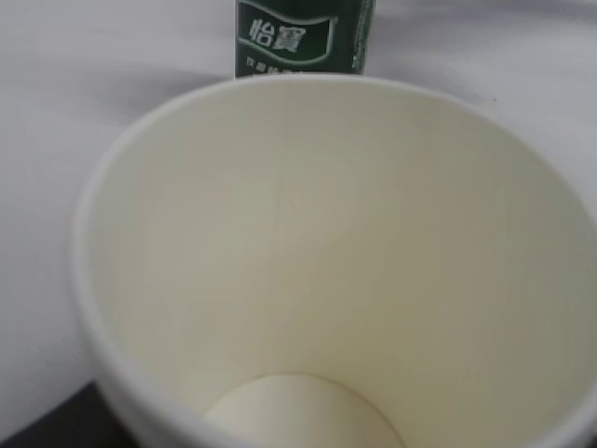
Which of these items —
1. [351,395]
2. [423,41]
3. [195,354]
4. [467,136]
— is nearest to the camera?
[467,136]

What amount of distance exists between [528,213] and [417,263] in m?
0.03

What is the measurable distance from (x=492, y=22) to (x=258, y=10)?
247 mm

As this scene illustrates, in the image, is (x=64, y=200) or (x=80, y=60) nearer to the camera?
(x=64, y=200)

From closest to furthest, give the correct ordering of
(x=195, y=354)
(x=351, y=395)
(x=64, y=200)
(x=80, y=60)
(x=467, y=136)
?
(x=467, y=136) < (x=195, y=354) < (x=351, y=395) < (x=64, y=200) < (x=80, y=60)

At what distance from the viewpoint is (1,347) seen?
158 mm

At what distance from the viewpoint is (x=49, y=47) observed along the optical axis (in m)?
0.30

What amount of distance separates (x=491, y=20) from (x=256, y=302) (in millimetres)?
333

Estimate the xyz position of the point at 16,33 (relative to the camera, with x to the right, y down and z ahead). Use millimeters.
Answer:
(-163, -111, 308)

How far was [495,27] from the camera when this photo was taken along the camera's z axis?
1.216 ft

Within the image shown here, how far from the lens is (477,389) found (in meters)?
0.10

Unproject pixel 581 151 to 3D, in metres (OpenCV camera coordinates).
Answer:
(0.138, -0.036, 0.259)

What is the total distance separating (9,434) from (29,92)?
18.0 cm

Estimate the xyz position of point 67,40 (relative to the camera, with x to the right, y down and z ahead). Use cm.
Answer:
(-13.3, -10.6, 30.6)

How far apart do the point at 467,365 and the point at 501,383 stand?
11 mm

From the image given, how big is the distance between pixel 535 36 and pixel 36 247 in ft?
1.12

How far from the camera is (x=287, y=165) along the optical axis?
115mm

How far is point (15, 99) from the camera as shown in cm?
25.7

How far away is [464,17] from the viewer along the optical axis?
0.38m

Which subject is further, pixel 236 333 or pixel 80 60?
pixel 80 60

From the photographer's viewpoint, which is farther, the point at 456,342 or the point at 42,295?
the point at 42,295

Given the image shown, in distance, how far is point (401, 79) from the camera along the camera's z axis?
30.2 cm

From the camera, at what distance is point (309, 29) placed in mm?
196
